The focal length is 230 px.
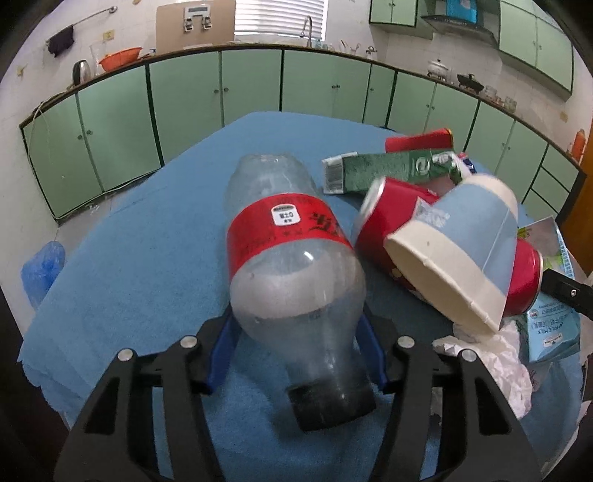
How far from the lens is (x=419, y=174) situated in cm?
15.2

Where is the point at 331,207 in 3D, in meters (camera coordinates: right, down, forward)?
(0.029, -0.033, 0.203)

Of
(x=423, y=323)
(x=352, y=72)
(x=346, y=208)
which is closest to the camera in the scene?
(x=423, y=323)

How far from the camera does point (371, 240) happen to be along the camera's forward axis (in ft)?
0.444

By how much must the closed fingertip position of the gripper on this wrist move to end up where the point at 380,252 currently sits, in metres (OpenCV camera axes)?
(0.050, -0.030, 0.005)

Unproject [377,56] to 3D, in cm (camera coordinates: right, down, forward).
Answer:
(93.9, -224.9, 193.2)

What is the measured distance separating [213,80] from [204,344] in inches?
55.82

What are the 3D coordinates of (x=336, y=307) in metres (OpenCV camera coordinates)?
(0.014, 0.023, 0.081)

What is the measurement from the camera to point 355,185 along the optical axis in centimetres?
19.7

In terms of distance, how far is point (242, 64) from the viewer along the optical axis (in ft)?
3.338

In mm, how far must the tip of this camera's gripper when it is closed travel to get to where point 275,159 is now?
88

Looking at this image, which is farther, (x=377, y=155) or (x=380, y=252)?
(x=377, y=155)

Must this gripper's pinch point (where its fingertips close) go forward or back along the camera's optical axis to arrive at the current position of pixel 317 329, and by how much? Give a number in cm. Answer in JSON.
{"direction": "back", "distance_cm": 5.2}

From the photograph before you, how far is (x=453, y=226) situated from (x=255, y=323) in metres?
0.099

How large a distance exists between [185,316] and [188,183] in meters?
0.160

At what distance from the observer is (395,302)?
0.437 feet

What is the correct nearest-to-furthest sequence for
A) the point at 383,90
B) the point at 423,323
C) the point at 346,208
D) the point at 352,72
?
1. the point at 423,323
2. the point at 346,208
3. the point at 352,72
4. the point at 383,90

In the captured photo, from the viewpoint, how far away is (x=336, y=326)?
8.1 centimetres

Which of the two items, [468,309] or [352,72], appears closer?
[468,309]

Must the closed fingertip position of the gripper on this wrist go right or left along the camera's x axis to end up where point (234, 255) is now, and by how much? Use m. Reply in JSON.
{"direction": "left", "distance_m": 0.028}

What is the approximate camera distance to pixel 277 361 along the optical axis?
4.20 inches

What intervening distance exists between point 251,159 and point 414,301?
14.2 centimetres

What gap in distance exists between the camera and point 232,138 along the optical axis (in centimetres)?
32.0

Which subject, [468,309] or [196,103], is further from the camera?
[196,103]

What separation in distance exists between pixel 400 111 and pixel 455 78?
30.20 inches

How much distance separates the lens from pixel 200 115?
3.620 ft

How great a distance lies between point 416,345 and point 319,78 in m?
1.788
